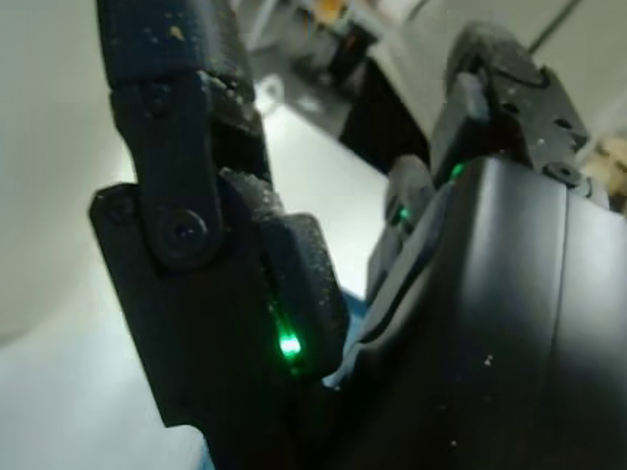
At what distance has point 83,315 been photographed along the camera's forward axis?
0.193 meters

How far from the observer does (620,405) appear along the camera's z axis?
0.059 metres

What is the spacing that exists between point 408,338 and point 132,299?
45 millimetres

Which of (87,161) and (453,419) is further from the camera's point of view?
(87,161)

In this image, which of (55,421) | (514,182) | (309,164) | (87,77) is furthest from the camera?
(309,164)

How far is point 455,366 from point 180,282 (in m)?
0.045

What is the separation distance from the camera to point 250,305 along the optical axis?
0.236ft

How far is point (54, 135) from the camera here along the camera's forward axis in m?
0.125

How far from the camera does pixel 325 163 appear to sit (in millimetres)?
444

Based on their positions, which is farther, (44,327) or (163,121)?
(44,327)

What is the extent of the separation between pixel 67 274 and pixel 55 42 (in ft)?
0.307

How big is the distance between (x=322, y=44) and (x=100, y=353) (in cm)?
370.4

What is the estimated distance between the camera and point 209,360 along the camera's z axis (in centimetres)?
7.2

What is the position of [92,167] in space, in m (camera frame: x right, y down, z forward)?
(-0.070, -0.021, 0.143)

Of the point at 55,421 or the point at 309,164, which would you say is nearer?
the point at 55,421

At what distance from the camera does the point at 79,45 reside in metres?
0.114

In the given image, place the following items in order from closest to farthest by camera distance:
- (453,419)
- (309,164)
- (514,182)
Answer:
(453,419), (514,182), (309,164)

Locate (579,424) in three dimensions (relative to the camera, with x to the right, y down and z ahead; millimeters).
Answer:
(37, 26, 57)

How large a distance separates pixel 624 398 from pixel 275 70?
334.0 cm

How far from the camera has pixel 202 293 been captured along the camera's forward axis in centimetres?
7.2

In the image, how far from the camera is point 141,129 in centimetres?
7.1

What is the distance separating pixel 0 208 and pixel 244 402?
0.104 metres

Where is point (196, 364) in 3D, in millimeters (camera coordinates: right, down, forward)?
(-19, 22, 73)
